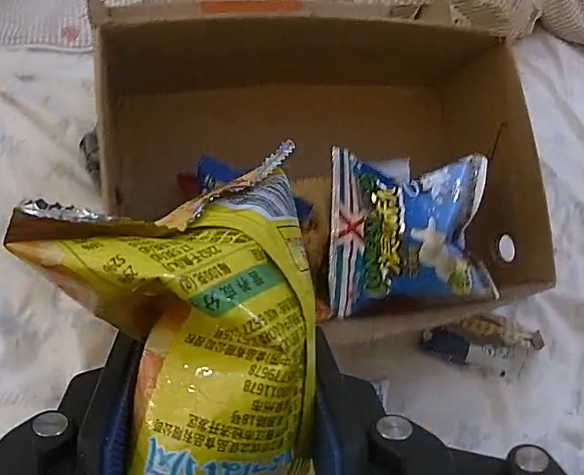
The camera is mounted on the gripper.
### How far is the point at <49, 16> from me, looking through this camera?
Around 45.7 cm

### Give the depth of the cardboard box at pixel <532, 202> relative to the camera. Write "none" for anything that's not in the picture.
Around 30.5 cm

### Is distance camera to the point at <519, 129> smaller than 18 cm?
No

### Depth check: which is nearer the camera, the yellow snack bag at pixel <210, 363> or the point at <573, 406>? Write "none" for anything that's not in the picture.
The yellow snack bag at pixel <210, 363>

